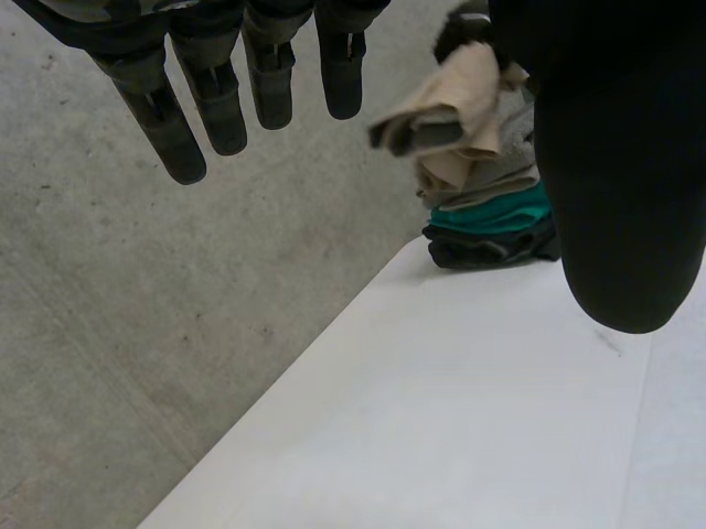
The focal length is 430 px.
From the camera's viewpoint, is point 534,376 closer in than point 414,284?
yes
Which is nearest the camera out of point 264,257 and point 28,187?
Point 28,187, I think.
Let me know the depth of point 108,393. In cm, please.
Depth: 56.9 cm.
